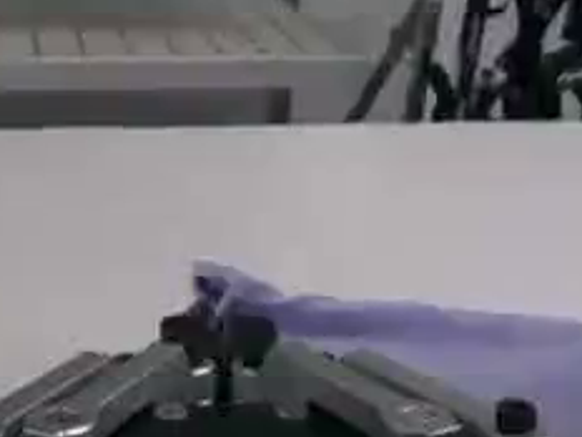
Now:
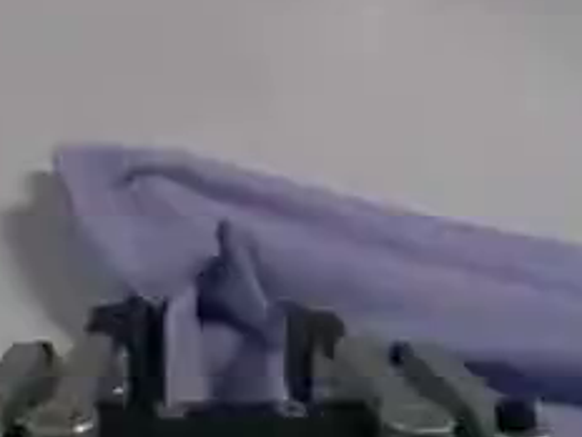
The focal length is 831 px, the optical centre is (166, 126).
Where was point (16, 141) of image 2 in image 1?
out of view
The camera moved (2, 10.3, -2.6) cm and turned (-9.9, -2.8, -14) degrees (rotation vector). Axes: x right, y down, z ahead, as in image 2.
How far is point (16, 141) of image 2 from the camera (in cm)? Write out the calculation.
Match in image 1: out of view, so can't triangulate
Depth ≈ 29.3 cm
